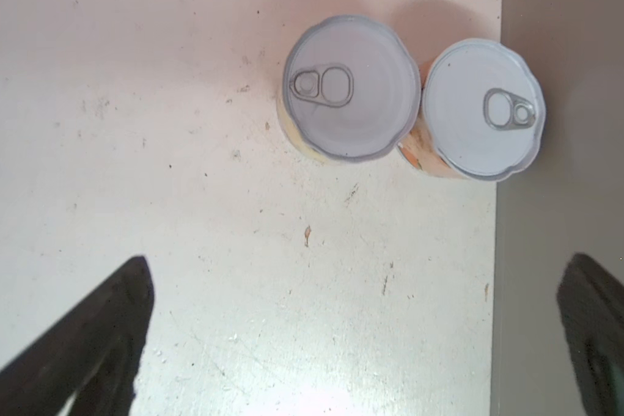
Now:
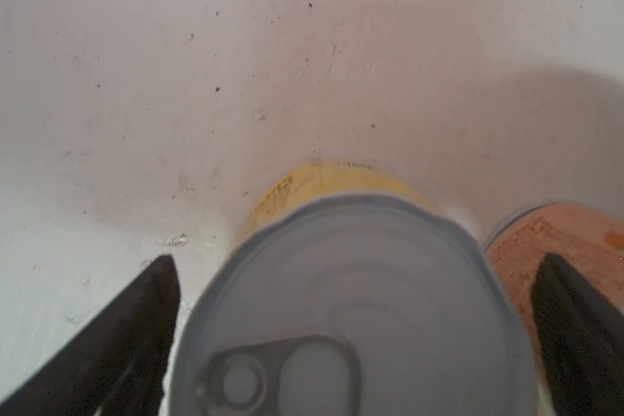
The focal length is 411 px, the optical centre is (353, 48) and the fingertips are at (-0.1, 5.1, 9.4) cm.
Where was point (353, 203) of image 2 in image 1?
[342, 19]
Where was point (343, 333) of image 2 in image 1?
[344, 64]
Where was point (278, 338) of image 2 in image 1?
[320, 67]
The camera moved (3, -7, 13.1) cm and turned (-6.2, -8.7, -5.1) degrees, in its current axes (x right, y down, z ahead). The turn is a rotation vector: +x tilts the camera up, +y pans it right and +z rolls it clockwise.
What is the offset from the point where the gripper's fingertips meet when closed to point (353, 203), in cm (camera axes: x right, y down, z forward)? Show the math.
Match in image 1: (342, 19)
Lens distortion: small
Without the rotation = (342, 19) rotated by (6.2, 8.7, 5.1) degrees = (410, -25)
Disparity in y = -25 - 203 = -228 px
Pixels from centre = -25 - 48 = -73 px
Depth = (focal length * move down - pixels from centre * move ahead) / disparity = (411 * (-7) - (-73) * 13.1) / (-228) = (-2877 - (-956.3)) / (-228) = -1920.7 / (-228) = 8.4 cm
Right of the camera: about 0.0 cm
Down from the camera: about 3.0 cm
From the fingertips = (right, down, depth) - fingertips = (0.0, 3.0, 8.4) - (-0.1, 5.1, 9.4) = (0.1, -2.1, -1.0) cm
Between the fingers? no
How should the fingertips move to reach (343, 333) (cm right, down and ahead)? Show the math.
Match in image 1: (344, 64)
Lens distortion: small
Without the rotation = (344, 64) rotated by (6.2, 8.7, 5.1) degrees = (407, 21)
Disparity in y = 21 - 333 = -312 px
Pixels from centre = 21 - 48 = -27 px
Depth = (focal length * move down - pixels from centre * move ahead) / disparity = (411 * (-7) - (-27) * 13.1) / (-312) = (-2877 - (-353.7)) / (-312) = -2523.3 / (-312) = 8.1 cm
Right of the camera: about -0.2 cm
Down from the camera: about 5.3 cm
From the fingertips = (right, down, depth) - fingertips = (-0.2, 5.3, 8.1) - (-0.1, 5.1, 9.4) = (-0.1, 0.2, -1.3) cm
Between the fingers? yes
